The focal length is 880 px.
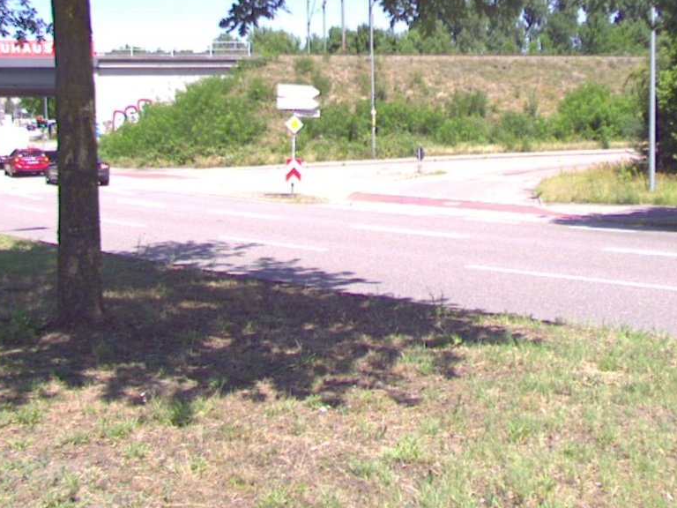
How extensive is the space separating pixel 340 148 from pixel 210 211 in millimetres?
25664

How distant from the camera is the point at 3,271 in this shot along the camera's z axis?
1103 centimetres

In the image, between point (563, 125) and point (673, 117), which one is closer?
point (673, 117)

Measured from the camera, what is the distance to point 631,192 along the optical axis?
23.4 m

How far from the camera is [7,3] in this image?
27.9ft

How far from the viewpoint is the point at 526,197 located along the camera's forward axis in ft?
98.4

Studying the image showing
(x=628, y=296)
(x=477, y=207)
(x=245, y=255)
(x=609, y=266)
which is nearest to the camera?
(x=628, y=296)

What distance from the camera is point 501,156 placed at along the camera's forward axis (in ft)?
166

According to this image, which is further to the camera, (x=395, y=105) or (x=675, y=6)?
(x=395, y=105)

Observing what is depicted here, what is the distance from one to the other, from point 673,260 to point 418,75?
1931 inches

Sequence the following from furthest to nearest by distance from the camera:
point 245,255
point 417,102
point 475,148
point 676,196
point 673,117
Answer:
1. point 417,102
2. point 475,148
3. point 673,117
4. point 676,196
5. point 245,255

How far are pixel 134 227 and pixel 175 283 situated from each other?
9.96m

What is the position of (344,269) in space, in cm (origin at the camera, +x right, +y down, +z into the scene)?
(9, 19, 1173)

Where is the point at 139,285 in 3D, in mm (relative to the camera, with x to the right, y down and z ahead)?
(-2057, 297, 9389)

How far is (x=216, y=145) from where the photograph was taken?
165ft

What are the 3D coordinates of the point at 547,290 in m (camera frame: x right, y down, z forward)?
(2.28, 0.38, 9.52)

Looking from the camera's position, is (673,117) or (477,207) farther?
(673,117)

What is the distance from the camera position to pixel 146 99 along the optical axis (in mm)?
58639

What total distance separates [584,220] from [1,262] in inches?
527

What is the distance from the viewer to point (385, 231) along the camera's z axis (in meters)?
17.5

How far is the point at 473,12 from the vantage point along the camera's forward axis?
5.89 meters

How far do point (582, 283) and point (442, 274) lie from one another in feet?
5.91

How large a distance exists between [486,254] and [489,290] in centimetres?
381
